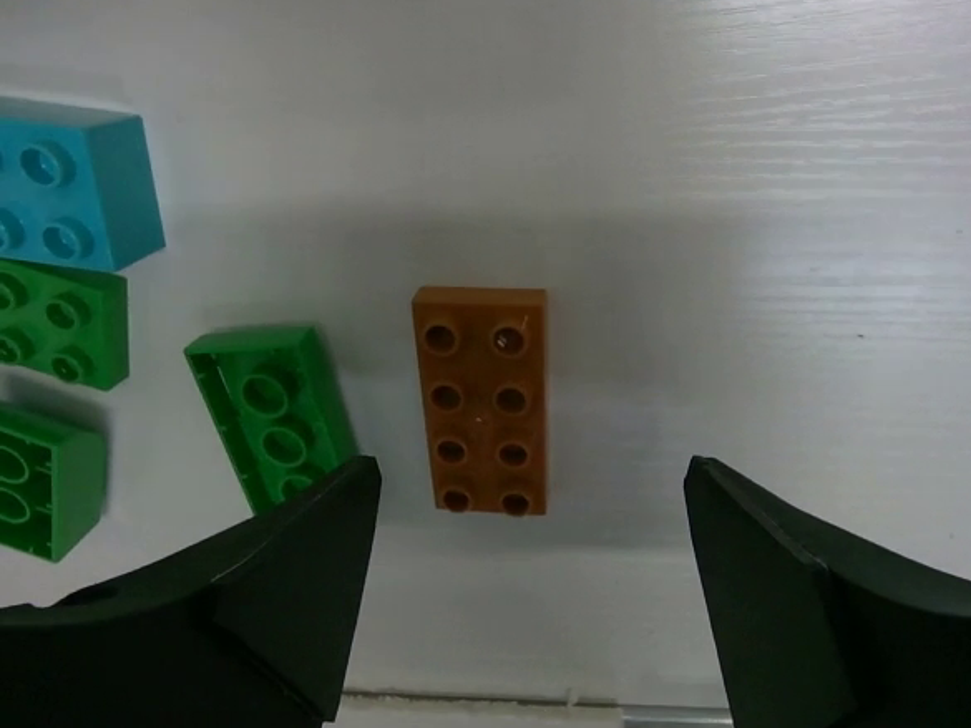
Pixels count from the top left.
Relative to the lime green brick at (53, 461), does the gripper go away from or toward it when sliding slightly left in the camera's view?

Toward

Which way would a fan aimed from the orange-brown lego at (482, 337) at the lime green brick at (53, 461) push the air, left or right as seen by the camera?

Left

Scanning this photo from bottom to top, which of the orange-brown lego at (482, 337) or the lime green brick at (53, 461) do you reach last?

The orange-brown lego

